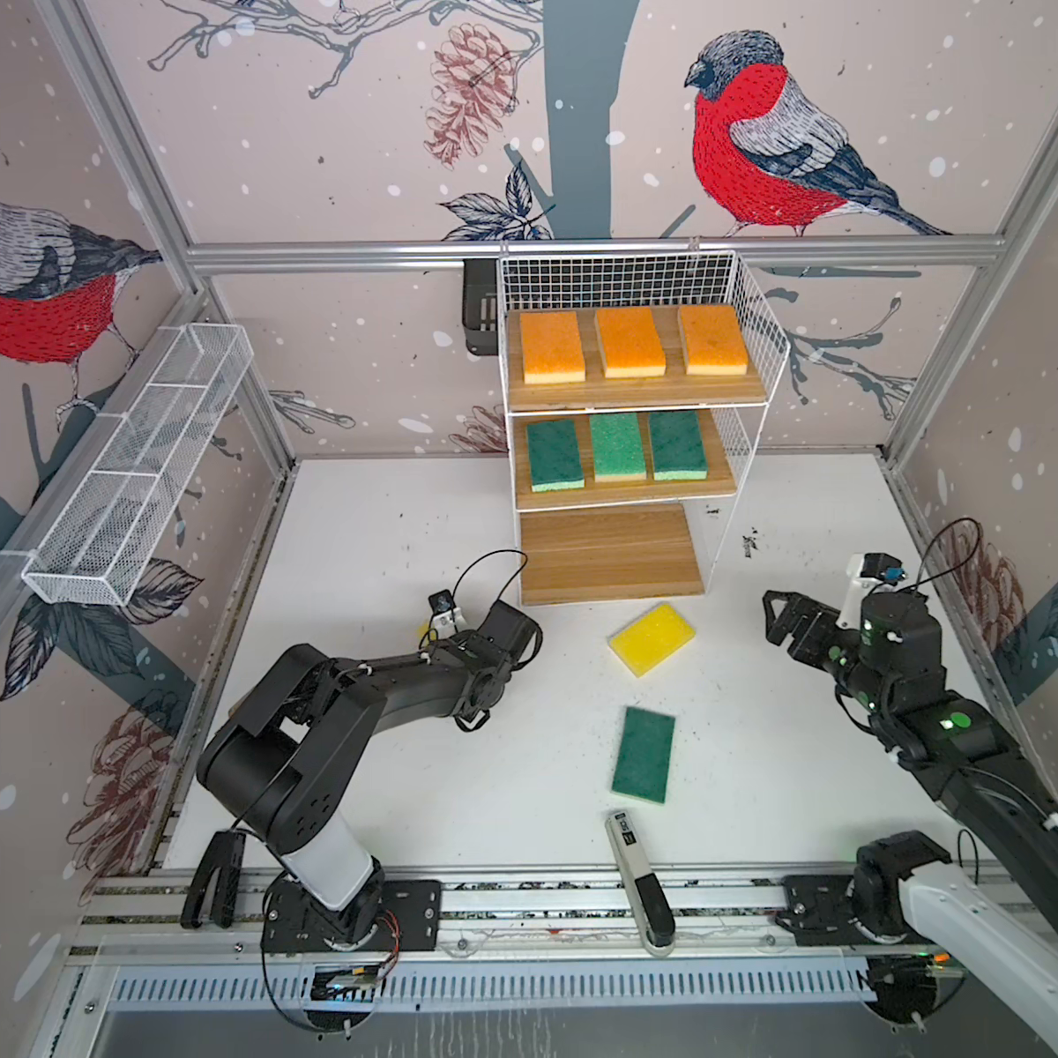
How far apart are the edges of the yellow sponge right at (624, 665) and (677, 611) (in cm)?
12.1
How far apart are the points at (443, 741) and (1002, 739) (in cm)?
64.6
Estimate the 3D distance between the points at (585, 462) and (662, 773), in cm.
42.0
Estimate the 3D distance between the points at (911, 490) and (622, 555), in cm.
60.9
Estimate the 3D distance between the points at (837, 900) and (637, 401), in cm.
62.4
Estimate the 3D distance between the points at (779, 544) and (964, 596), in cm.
31.4
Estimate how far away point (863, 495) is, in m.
1.18
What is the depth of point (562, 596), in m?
1.02
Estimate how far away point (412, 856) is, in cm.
80.1
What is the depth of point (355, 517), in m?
1.14
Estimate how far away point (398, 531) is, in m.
1.14
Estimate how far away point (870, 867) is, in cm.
67.2
